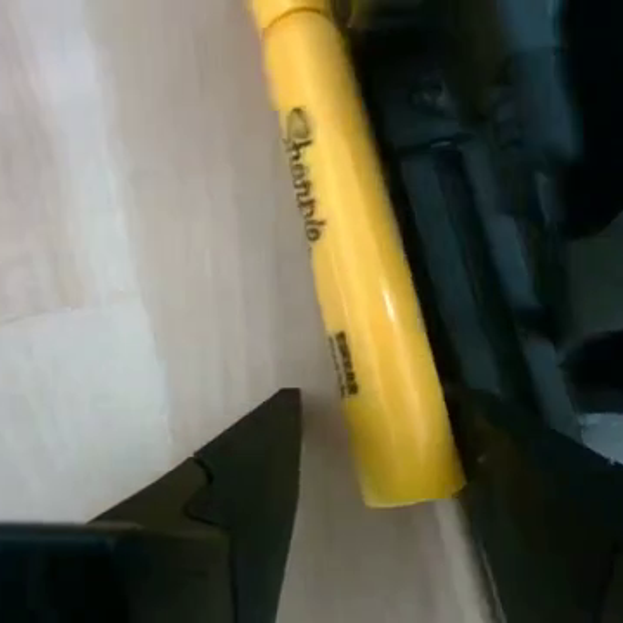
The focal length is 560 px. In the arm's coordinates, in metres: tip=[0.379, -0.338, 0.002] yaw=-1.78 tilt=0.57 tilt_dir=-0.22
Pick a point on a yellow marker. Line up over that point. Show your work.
Yellow marker: pixel (357, 260)
Going straight down, the gripper lands at: (362, 414)
Gap right in the picture ≈ -0.002 m
Gap up in the picture ≈ 0.028 m
Picture right, in the arm's axes = (cos(yaw), sin(yaw)) = (cos(-1.78), sin(-1.78)) = (-0.208, -0.978)
Picture up, in the arm's axes = (-sin(yaw), cos(yaw)) = (0.978, -0.208)
Move = gap right × picture right + gap up × picture up = -0.002 × (-0.208, -0.978) + 0.028 × (0.978, -0.208) = (0.028, -0.004) m
New position = tip + move = (0.379, -0.338) + (0.028, -0.004) = (0.407, -0.342) m
Distance to move = √(0.028² + (-0.004)²) = 0.028 m
Lined up to begin with (within 0.02 m)? 0.028 ≥ 0.02, so no
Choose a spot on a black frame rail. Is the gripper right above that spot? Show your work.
Black frame rail: pixel (480, 260)
Going straight down, the gripper lands at: (362, 414)
Gap right in the picture ≈ 0.024 m
Gap up in the picture ≈ 0.031 m
Picture right, in the arm's axes = (cos(yaw), sin(yaw)) = (cos(-1.78), sin(-1.78)) = (-0.208, -0.978)
Picture up, in the arm's axes = (-sin(yaw), cos(yaw)) = (0.978, -0.208)
Move = gap right × picture right + gap up × picture up = 0.024 × (-0.208, -0.978) + 0.031 × (0.978, -0.208) = (0.025, -0.030) m
New position = tip + move = (0.379, -0.338) + (0.025, -0.030) = (0.404, -0.368) m
Distance to move = √(0.025² + (-0.030)²) = 0.039 m
Lined up (within 0.02 m)? 0.039 ≥ 0.02, so no
